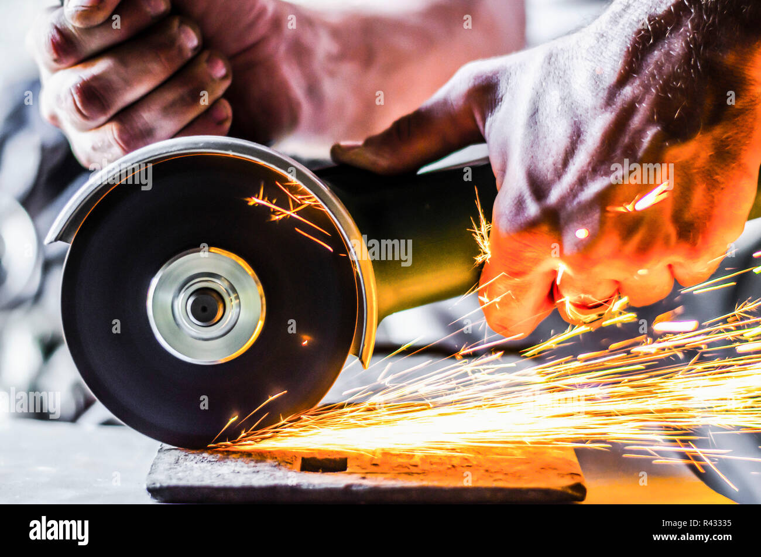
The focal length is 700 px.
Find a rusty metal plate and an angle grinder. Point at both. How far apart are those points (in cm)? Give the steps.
Rusty metal plate: at (368, 476), depth ≈ 28.6 cm
Angle grinder: at (246, 276), depth ≈ 29.7 cm
Offset in the image plane ≈ 9.6 cm
Depth offset = 29.7 - 28.6 = 1.1 cm
Distance = sqrt(offset in the image plane^2 + depth offset^2) = sqrt(9.6^2 + 1.1^2) = 9.7 cm
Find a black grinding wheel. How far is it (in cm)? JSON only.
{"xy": [174, 231], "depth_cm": 29.7}
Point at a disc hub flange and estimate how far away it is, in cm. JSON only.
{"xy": [206, 305], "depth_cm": 29.6}
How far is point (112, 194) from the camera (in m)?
0.29
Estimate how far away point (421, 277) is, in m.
0.31
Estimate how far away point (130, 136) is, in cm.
33.9
